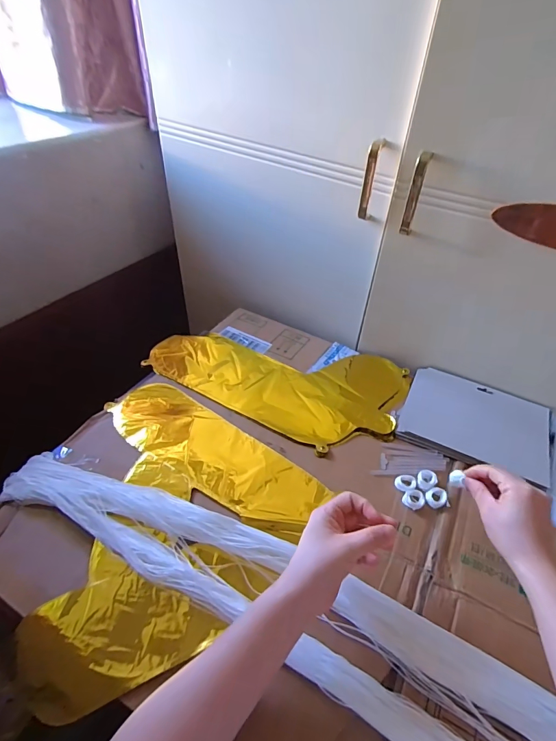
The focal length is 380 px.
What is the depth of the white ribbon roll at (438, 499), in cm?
48.5
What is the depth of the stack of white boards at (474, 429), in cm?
58.2
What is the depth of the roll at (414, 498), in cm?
48.1
